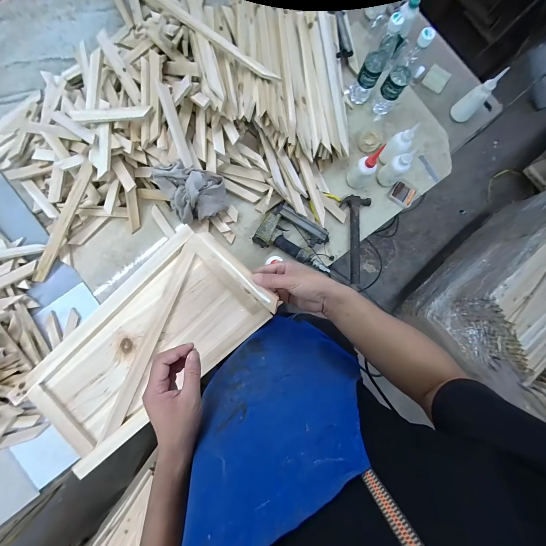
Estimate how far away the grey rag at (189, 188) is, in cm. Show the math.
Endpoints: (153, 181), (224, 181)
Actual size ≈ 18.8 cm
Size in pixels = 224 - 153 = 71 px
Focal length ≈ 240 px
Depth = focal length * actual size / size in pixels = 240 * 18.8 / 71 = 63.5 cm
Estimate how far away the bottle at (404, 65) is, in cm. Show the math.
Endpoints: (434, 29), (374, 113)
Actual size ≈ 29.1 cm
Size in pixels = sqrt((434 - 374)^2 + (113 - 29)^2) = 103 px
Depth = focal length * actual size / size in pixels = 240 * 29.1 / 103 = 67.8 cm
